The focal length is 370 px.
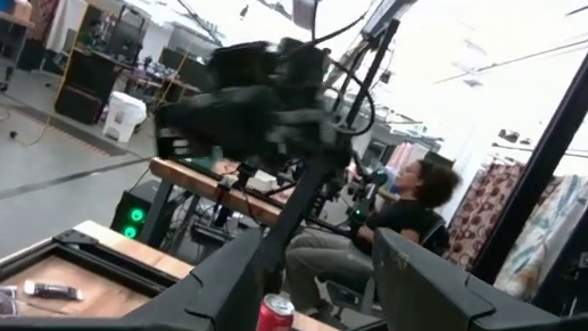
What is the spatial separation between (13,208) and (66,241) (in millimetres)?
2218

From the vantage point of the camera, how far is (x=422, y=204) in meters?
2.088

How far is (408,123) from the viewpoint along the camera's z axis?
489.9cm

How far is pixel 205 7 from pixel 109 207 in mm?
3161

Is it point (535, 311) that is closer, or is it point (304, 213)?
point (535, 311)

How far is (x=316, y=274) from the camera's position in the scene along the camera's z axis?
80.72 inches

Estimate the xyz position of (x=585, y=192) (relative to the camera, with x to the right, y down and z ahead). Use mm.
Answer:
(1799, 170, 2271)

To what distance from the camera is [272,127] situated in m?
0.338

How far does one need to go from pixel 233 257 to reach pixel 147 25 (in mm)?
5607

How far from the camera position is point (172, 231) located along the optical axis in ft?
8.446

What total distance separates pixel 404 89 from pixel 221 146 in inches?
193.18

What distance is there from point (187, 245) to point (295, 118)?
2481 millimetres

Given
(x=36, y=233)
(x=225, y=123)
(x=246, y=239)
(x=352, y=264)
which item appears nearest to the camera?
(x=246, y=239)

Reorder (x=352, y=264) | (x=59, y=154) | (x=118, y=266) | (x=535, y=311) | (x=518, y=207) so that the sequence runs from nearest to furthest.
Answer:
1. (x=535, y=311)
2. (x=518, y=207)
3. (x=118, y=266)
4. (x=352, y=264)
5. (x=59, y=154)

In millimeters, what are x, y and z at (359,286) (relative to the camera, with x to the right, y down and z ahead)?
(364, 667, 2010)

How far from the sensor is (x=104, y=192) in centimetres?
325.5

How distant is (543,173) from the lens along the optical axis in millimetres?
625

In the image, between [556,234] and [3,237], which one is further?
[556,234]

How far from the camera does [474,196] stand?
3614 millimetres

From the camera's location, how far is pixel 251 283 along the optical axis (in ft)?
0.272

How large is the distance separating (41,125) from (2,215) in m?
2.358

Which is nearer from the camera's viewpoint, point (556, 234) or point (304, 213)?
point (304, 213)

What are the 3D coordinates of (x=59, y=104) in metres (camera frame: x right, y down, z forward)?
(-3.063, -0.801, 4.775)
